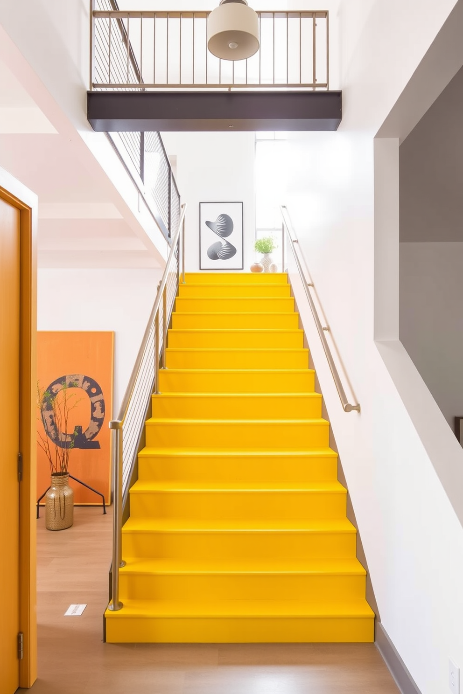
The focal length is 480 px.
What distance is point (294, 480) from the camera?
3264 millimetres

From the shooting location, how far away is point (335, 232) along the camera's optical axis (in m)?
3.34

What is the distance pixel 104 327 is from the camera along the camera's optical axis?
20.3 ft

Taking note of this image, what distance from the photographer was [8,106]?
2.68m

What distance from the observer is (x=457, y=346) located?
3.57 meters

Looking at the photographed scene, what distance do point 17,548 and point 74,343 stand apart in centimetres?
412

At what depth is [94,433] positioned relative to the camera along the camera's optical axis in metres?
5.88

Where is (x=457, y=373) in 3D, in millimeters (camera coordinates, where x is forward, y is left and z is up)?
(3555, -1685, -200)

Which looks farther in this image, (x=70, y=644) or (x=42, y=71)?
(x=70, y=644)

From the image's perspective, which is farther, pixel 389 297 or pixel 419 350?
pixel 419 350

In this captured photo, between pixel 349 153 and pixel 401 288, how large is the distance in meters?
1.10

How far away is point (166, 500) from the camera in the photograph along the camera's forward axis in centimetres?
303

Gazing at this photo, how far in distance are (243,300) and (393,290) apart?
266 cm

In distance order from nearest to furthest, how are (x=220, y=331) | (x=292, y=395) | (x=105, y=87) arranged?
(x=105, y=87)
(x=292, y=395)
(x=220, y=331)

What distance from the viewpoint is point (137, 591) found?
264 cm

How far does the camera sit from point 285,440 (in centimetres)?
350

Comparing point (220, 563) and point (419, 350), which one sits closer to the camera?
point (220, 563)

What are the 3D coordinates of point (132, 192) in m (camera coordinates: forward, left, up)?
(3.92, 0.82, 1.27)

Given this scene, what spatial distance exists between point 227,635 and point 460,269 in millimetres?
2906

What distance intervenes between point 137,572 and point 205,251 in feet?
20.1

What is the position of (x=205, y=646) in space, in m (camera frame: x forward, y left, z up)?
(2.48, 0.14, -1.56)

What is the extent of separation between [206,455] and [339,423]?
0.93 m

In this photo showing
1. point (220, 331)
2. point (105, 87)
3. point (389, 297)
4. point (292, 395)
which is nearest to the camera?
point (389, 297)
